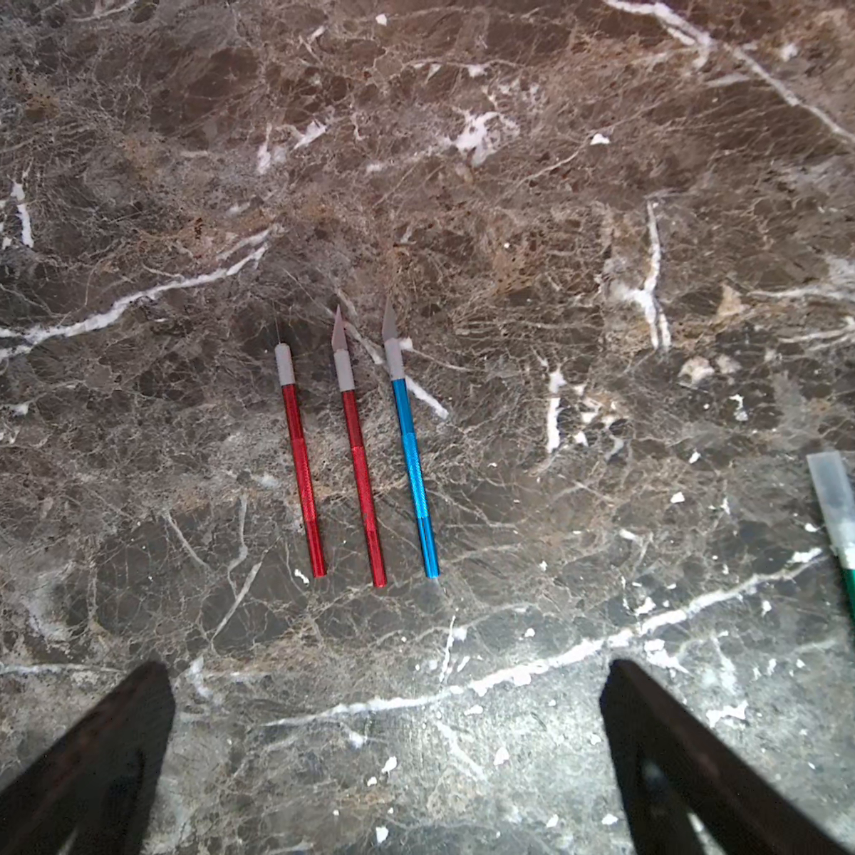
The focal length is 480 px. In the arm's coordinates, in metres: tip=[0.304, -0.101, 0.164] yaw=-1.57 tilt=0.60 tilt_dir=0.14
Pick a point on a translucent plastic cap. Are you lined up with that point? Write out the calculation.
Translucent plastic cap: at (844, 524)
Spot straight below the gripper: (411, 559)
Offset right in the image ≈ 0.197 m
Offset up in the image ≈ 0.019 m
Image right, in the arm's axes = (cos(yaw), sin(yaw)) = (cos(-1.57), sin(-1.57)) = (0.001, -1.000)
Image up, in the arm's axes = (-sin(yaw), cos(yaw)) = (1.000, 0.001)
Move = offset right * image right + offset up * image up = 0.197 * (0.001, -1.000) + 0.019 * (1.000, 0.001) = (0.019, -0.197) m
Goal = tip + move = (0.304, -0.101) + (0.019, -0.197) = (0.323, -0.298) m
Distance to move = sqrt(0.019^2 + (-0.197)^2) = 0.198 m
Lined up (within 0.02 m)? 0.198 >= 0.02, so no
